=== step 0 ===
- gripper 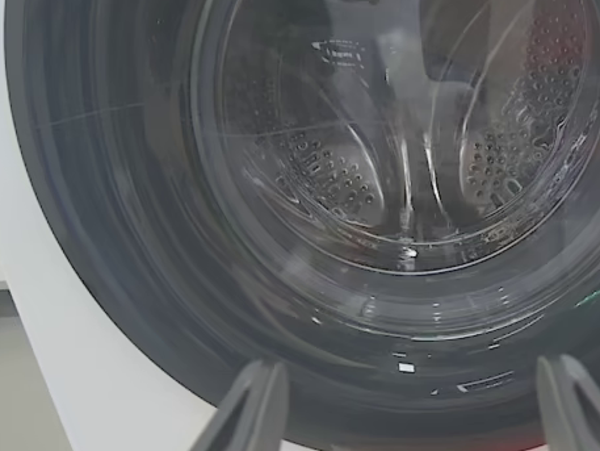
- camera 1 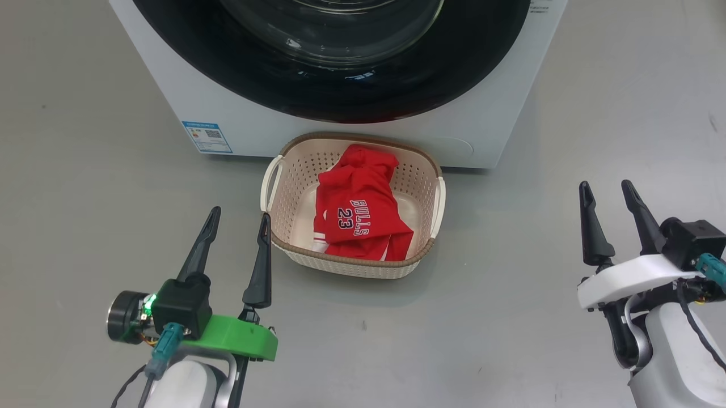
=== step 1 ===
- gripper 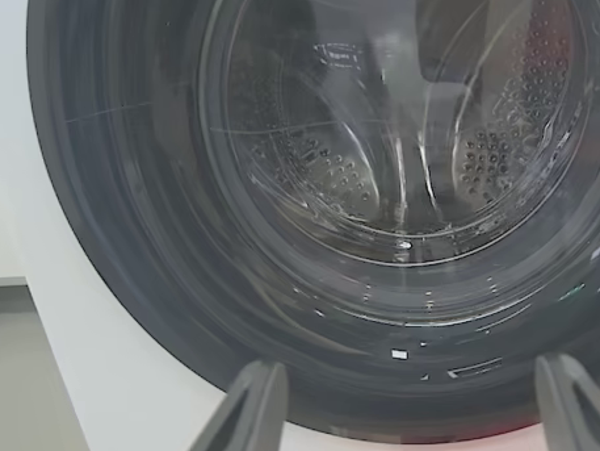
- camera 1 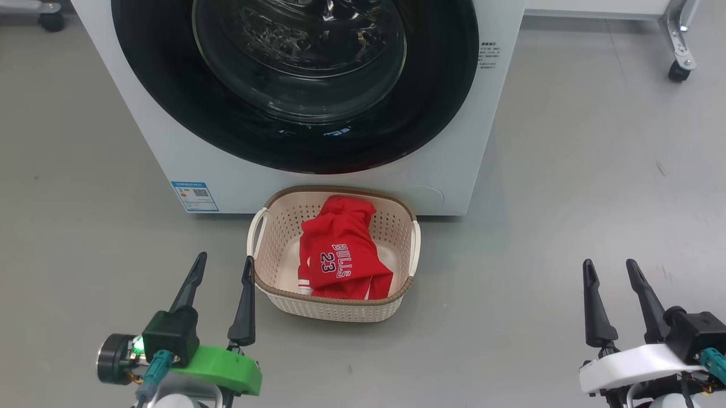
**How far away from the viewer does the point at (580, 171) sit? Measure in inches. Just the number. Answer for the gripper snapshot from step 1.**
17.6

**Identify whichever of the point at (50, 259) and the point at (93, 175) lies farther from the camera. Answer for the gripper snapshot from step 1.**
point at (50, 259)

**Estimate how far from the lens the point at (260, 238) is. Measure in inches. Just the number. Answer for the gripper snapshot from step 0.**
17.3

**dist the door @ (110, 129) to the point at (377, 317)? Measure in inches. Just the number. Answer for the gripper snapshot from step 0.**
8.0

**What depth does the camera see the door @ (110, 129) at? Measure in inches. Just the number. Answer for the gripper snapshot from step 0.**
15.6

